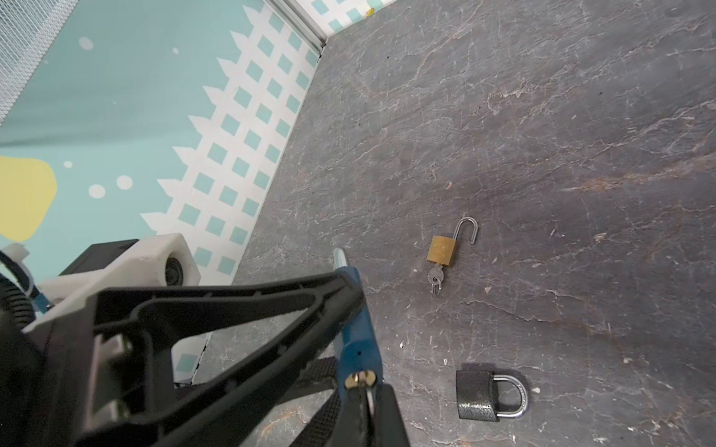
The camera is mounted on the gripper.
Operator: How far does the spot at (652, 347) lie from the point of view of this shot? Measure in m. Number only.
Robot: 0.187
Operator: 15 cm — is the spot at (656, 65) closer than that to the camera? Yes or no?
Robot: no
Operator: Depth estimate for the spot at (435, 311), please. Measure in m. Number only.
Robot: 0.292
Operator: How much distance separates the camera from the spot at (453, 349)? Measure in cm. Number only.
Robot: 27.0
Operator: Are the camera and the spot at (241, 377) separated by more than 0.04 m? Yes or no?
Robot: yes
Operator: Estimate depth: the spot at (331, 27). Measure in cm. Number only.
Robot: 71.7
